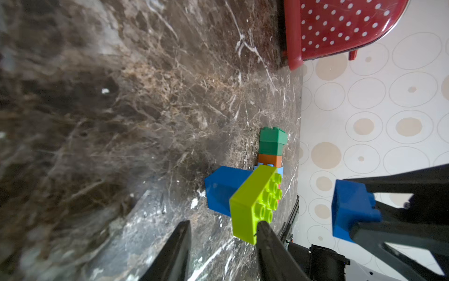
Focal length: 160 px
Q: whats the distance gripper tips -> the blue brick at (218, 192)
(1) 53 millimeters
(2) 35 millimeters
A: (1)
